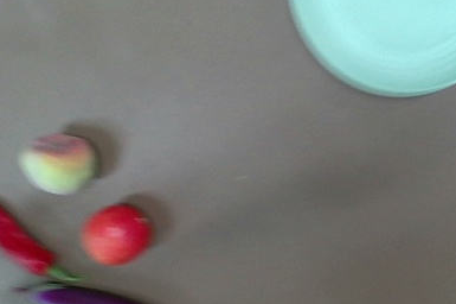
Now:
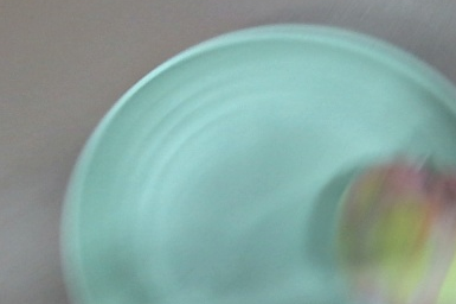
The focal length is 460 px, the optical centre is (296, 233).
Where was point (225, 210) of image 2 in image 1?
out of view
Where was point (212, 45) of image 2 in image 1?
out of view
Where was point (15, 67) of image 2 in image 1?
out of view
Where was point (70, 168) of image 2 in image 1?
out of view
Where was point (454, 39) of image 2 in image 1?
out of view
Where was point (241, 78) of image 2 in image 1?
out of view
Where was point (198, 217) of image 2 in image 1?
out of view
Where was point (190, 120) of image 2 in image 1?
out of view
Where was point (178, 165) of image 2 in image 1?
out of view
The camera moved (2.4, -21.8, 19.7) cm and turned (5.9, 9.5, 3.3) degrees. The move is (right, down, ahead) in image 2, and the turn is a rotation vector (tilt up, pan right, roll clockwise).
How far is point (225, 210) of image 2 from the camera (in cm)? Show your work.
Same point in image 1: out of view, so can't triangulate
Estimated depth ≈ 24.7 cm
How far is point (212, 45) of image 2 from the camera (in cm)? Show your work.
Same point in image 1: out of view, so can't triangulate
Estimated depth ≈ 20.8 cm
